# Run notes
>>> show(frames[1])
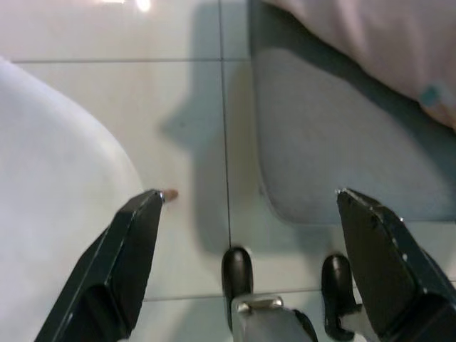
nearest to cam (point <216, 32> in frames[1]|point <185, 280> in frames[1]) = point <185, 280> in frames[1]
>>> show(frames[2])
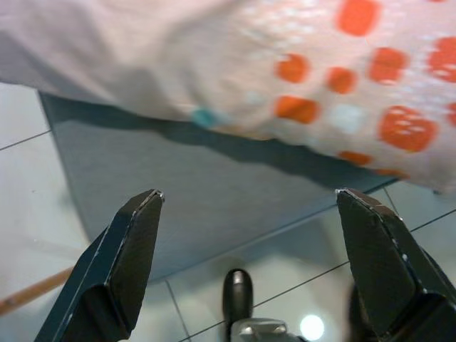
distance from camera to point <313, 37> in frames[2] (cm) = 19
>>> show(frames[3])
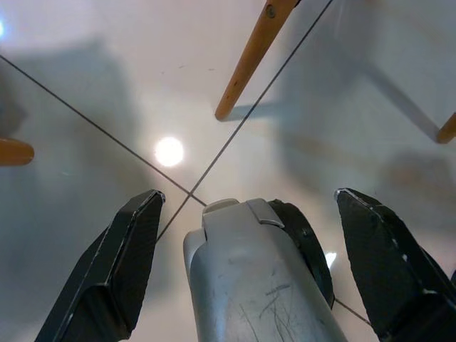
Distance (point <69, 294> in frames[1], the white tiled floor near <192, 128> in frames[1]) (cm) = 64
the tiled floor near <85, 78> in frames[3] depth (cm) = 51
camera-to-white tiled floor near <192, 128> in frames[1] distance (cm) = 70
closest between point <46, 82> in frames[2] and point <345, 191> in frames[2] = point <345, 191> in frames[2]
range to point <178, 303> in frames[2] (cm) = 65
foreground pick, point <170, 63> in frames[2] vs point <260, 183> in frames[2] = point <170, 63> in frames[2]
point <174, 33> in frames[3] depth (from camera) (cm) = 52
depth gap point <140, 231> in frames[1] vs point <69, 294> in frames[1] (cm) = 2
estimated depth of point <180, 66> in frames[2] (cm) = 22
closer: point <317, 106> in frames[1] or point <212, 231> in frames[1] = point <317, 106> in frames[1]
